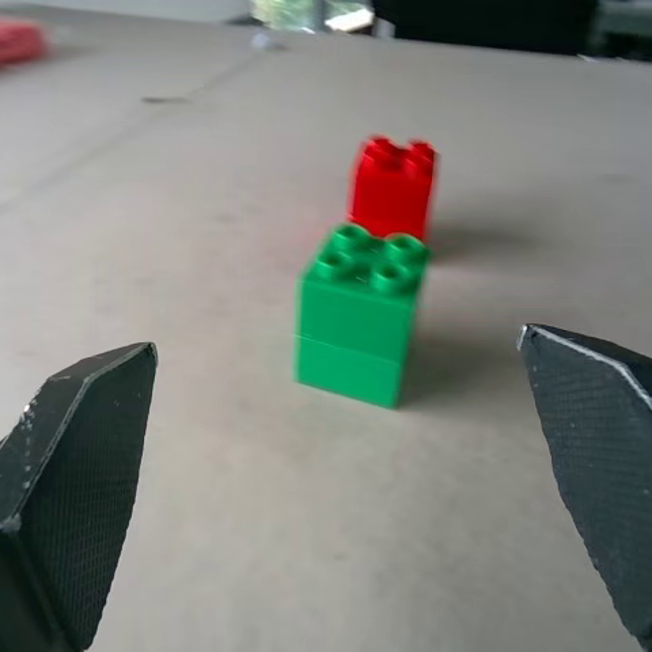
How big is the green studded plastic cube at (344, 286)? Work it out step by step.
Actual size ≈ 3.2 cm
Endpoints: (301, 277), (415, 302)
Apparent size = √((415 - 301)² + (302 - 277)²) = 117 px
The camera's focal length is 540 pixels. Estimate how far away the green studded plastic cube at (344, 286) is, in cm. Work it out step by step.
Depth = focal length · actual size / apparent size = 540 · 3.2 / 117 = 14.8 cm
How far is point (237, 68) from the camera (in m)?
0.464
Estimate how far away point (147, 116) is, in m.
0.360
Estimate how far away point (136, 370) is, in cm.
9.1
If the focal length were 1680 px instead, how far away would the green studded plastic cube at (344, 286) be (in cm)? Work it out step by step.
Depth = focal length · actual size / apparent size = 1680 · 3.2 / 117 = 45.9 cm
